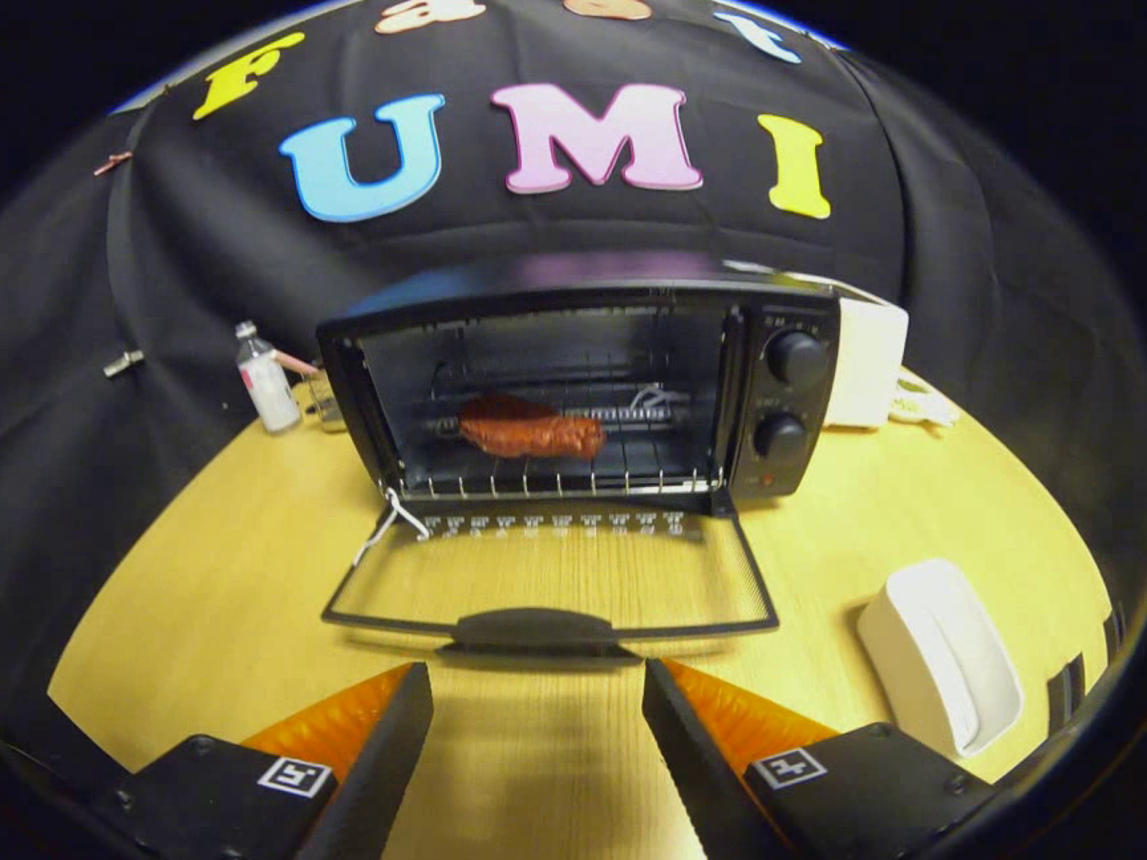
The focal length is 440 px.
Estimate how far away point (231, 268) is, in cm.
60.8
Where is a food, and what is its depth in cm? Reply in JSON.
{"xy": [531, 430], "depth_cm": 29.6}
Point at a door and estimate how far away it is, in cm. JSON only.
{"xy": [551, 570], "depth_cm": 28.1}
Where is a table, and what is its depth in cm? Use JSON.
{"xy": [226, 623], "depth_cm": 27.3}
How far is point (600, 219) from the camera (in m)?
0.60
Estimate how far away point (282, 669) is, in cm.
23.7
